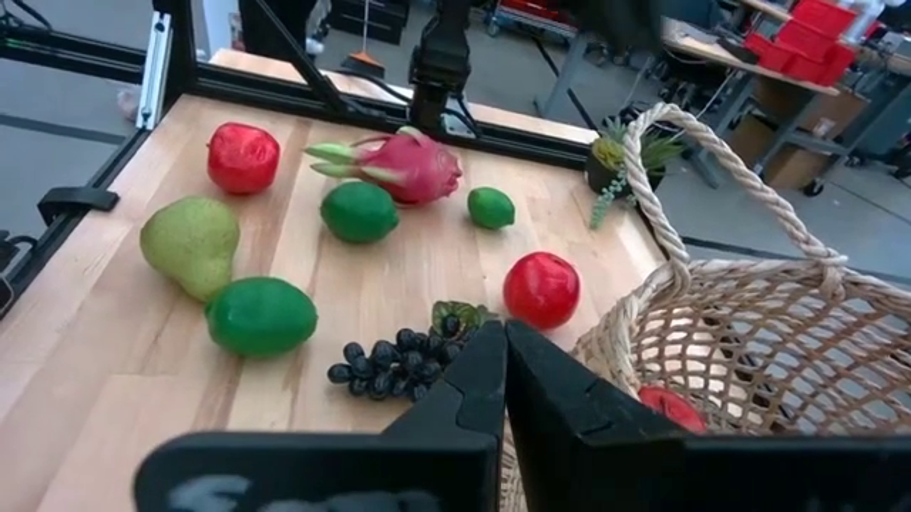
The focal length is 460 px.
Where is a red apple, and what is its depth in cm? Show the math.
Location: (245, 150)
Opposite edges: (235, 192), (248, 125)
Apparent size = √((248 - 235)² + (192 - 125)²) = 68 px
Physical size ≈ 7.5 cm
Depth = focal length · physical size / apparent size = 460 · 7.5 / 68 = 50.7 cm
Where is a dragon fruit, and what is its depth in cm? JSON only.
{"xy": [409, 165], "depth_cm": 55.0}
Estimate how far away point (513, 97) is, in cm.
311.5
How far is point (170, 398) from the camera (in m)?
0.348
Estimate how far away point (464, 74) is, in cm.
67.6
